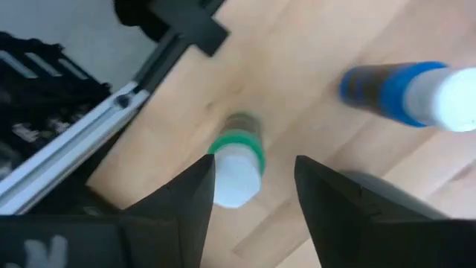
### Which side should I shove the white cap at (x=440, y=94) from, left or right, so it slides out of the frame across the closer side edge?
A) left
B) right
A)

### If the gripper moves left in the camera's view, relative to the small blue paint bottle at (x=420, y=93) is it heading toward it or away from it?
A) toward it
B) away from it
B)

